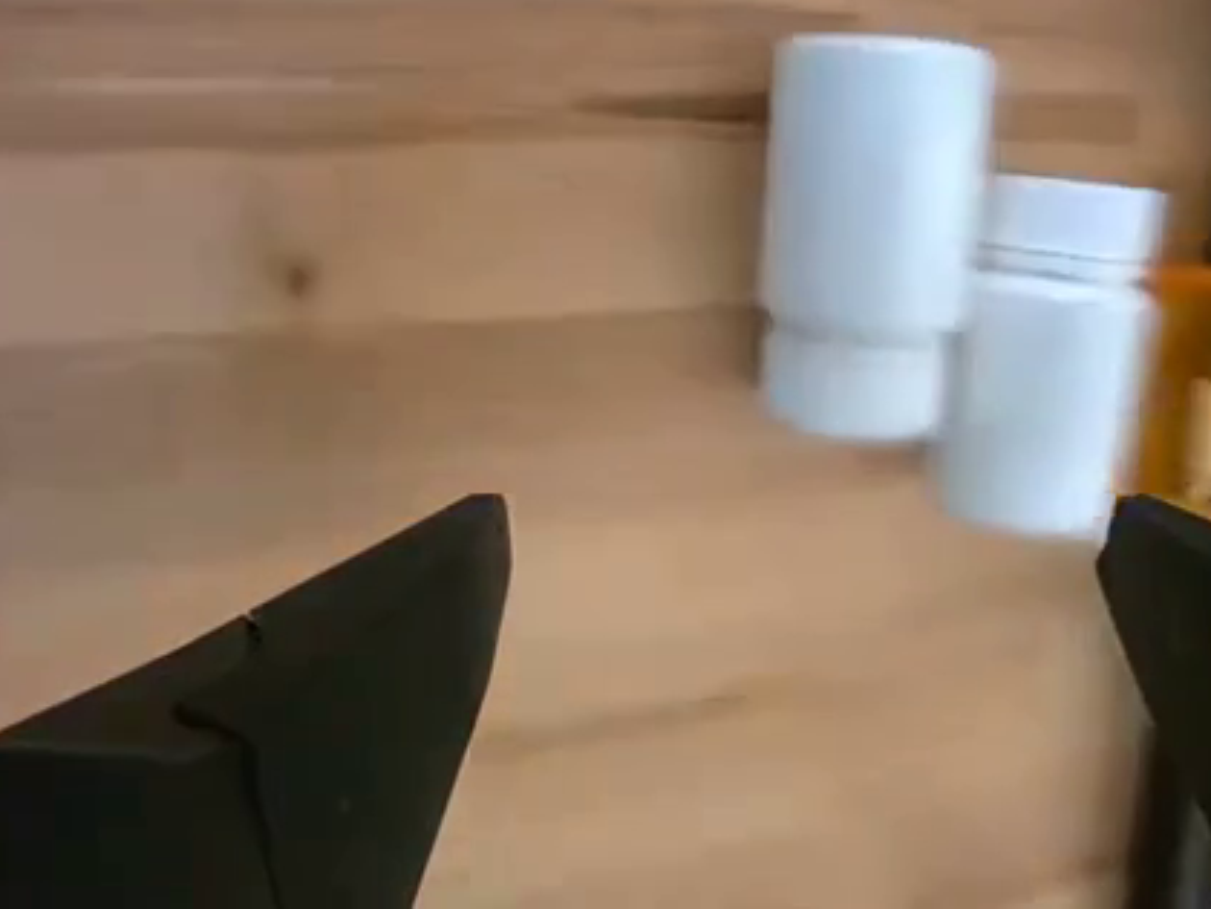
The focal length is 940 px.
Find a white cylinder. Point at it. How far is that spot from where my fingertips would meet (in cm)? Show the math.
Where the fingertips would meet: at (834, 550), depth ~ 10.9 cm
White cylinder: at (877, 163), depth ~ 17.8 cm
Forward = object depth - fingertip depth = 17.8 - 10.9 = 6.9 cm
Right of the fingertips ~ 1.5 cm
Down from the fingertips ~ -6.1 cm
Distance = sqrt(forward**2 + right**2 + down**2) = sqrt(6.9**2 + 1.5**2 + (-6.1)**2) = 9.3 cm
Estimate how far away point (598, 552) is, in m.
0.226
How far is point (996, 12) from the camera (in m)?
0.217
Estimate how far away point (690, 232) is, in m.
0.210
